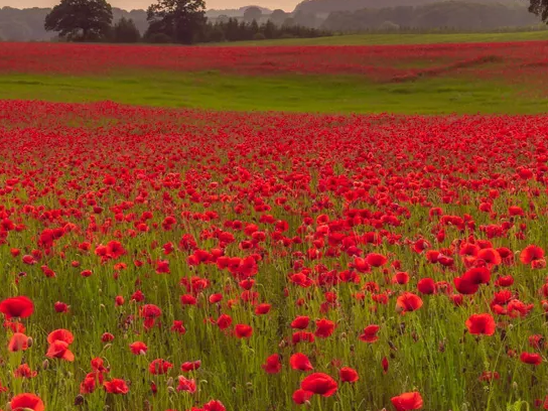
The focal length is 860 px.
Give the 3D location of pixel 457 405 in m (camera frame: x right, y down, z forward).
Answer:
(0.71, 0.78, 3.34)

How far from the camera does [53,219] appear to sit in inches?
269

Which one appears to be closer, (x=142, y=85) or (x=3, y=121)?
(x=3, y=121)

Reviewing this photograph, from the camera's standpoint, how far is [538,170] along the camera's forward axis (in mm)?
7587

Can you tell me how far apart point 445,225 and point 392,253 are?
0.76 metres

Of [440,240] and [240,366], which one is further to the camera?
[440,240]

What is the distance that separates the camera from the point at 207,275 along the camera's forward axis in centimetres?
558

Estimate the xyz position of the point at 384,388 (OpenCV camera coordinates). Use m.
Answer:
(0.46, 0.77, 3.64)

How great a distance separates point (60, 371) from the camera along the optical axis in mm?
3824

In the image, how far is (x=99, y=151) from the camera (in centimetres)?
1441

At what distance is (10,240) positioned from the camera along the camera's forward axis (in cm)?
698

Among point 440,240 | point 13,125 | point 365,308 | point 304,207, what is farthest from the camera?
point 13,125

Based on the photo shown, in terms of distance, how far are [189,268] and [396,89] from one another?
34.0 m

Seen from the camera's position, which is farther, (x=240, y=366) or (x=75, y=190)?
(x=75, y=190)

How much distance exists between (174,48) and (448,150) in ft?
147

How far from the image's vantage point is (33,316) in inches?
203

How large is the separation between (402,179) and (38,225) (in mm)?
3258

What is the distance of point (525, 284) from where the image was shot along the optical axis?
15.9 ft

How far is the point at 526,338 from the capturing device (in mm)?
3910

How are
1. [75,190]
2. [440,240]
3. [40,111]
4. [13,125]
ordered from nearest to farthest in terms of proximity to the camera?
[440,240]
[75,190]
[13,125]
[40,111]

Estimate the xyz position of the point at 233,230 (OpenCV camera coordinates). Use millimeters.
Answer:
(-315, 189, 6530)

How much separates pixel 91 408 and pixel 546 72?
3822cm

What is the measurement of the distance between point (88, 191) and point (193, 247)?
425 cm
